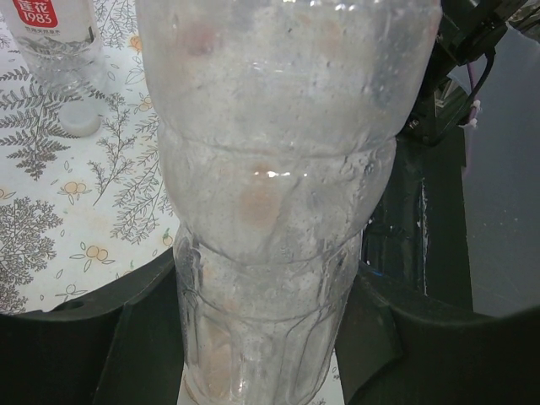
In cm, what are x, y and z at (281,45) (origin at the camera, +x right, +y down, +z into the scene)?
(0.3, -2.4, 5.0)

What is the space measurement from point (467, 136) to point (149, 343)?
480 millimetres

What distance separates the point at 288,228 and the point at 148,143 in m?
0.28

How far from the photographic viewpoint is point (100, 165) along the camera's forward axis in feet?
0.96

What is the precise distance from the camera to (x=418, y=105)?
424 mm

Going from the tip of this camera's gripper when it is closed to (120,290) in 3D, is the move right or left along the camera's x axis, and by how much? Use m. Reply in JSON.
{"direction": "left", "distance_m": 0.036}

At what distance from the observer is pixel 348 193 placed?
0.07m

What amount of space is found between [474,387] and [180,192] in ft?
0.20

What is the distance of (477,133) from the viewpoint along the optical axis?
44.2 cm

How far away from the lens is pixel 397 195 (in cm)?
36.7

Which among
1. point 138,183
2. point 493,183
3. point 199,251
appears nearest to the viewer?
point 199,251

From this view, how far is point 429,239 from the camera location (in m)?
0.35

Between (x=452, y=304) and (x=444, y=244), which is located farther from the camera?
(x=444, y=244)

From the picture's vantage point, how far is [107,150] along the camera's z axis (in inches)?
11.85

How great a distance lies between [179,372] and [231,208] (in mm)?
76

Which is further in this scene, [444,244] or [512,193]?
[512,193]

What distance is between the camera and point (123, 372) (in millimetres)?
68

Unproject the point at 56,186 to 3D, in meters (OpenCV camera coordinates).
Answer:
(-0.174, -0.016, 0.277)

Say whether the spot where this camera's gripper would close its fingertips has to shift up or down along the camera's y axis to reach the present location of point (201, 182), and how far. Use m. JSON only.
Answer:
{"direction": "up", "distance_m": 0.022}

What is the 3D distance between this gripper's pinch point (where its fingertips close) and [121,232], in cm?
17.2

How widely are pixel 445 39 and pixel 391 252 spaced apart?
228mm

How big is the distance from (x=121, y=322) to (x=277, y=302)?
34mm

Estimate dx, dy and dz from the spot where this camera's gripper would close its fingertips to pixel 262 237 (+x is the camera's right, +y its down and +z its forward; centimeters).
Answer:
(0.1, -1.2, -8.2)

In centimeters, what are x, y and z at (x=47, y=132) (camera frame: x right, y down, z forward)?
(-19.3, -6.6, 29.4)

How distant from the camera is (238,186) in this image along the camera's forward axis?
62 mm

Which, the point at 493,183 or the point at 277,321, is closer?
the point at 277,321

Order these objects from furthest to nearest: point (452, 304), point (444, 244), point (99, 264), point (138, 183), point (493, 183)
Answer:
point (493, 183) > point (444, 244) > point (452, 304) > point (138, 183) > point (99, 264)
